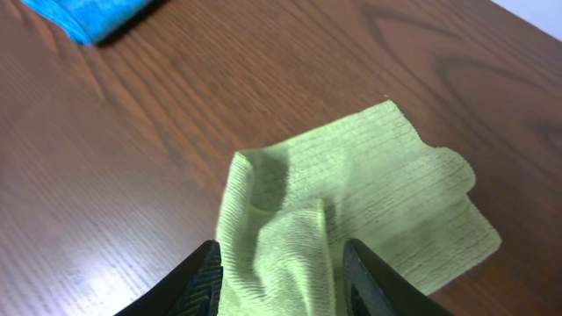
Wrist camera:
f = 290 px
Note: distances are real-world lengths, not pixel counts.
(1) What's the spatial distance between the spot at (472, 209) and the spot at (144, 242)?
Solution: Close to 0.275 meters.
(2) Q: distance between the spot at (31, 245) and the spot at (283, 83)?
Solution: Looks like 0.253 meters.
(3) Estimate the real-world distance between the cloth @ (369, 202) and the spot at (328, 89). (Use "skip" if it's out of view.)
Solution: Looks like 0.112 meters.
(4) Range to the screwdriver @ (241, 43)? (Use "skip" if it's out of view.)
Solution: skip
